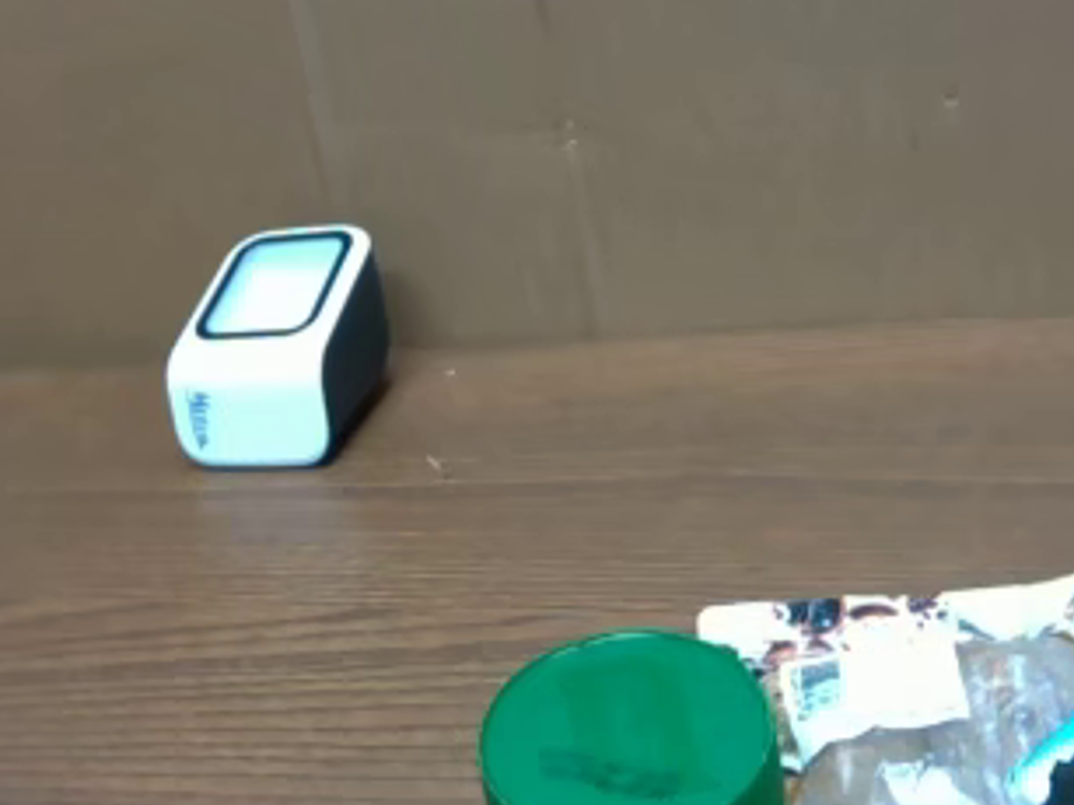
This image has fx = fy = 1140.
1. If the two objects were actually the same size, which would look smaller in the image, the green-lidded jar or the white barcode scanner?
the white barcode scanner
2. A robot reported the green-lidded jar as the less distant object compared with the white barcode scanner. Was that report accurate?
yes
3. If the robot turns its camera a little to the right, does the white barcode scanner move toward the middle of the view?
no
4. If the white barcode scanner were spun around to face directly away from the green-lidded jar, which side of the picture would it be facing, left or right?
left
